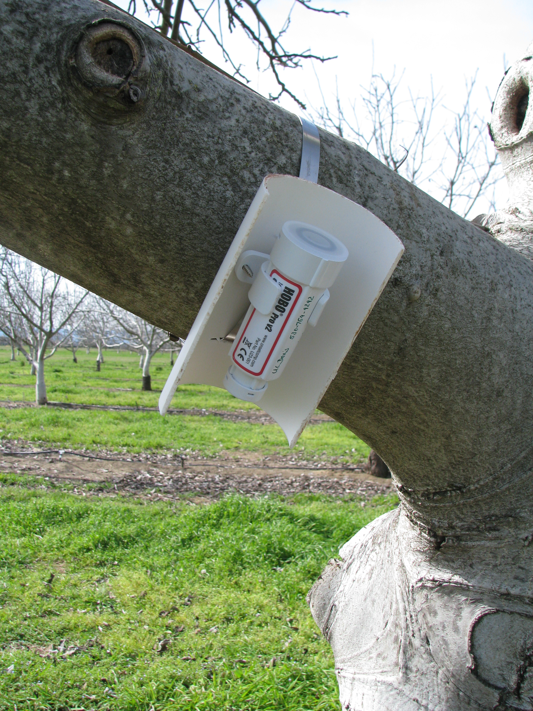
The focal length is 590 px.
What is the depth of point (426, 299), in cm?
35.7
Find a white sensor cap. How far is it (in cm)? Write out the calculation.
Pixel: (308, 254)
Endpoints: (277, 239), (339, 269)
Size in pixels = sqrt((339 - 277)**2 + (269 - 239)**2) = 69 px
True size ~ 3.8 cm
Depth = focal length * true size / size in pixels = 590 * 3.8 / 69 = 32.5 cm
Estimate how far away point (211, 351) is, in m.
0.399
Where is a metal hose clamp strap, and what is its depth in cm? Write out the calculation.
Pixel: (310, 151)
Endpoints: (309, 121), (311, 182)
Size in pixels = sqrt((311 - 309)**2 + (182 - 121)**2) = 61 px
True size ~ 3.4 cm
Depth = focal length * true size / size in pixels = 590 * 3.4 / 61 = 32.9 cm
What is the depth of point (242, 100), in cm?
32.3
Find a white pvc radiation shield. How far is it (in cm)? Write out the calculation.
Pixel: (336, 308)
Endpoints: (163, 412), (349, 201)
Size in pixels = sqrt((349 - 163)**2 + (412 - 201)**2) = 281 px
True size ~ 16.3 cm
Depth = focal length * true size / size in pixels = 590 * 16.3 / 281 = 34.2 cm
